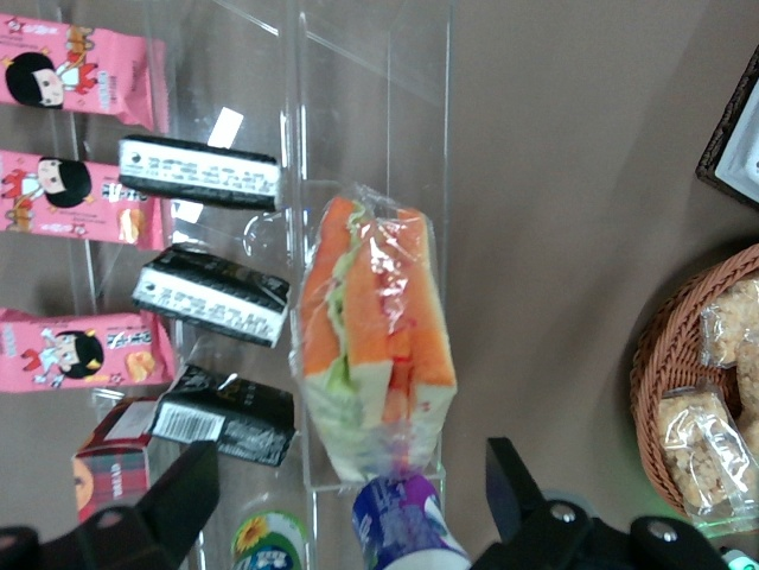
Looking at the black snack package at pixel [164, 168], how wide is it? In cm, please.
2.8
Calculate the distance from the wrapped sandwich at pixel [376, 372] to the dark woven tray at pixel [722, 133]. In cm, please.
44.3
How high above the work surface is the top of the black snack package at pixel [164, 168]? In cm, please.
14.4
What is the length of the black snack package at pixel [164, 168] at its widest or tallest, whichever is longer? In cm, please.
7.3
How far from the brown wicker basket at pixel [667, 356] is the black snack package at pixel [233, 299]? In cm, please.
35.4
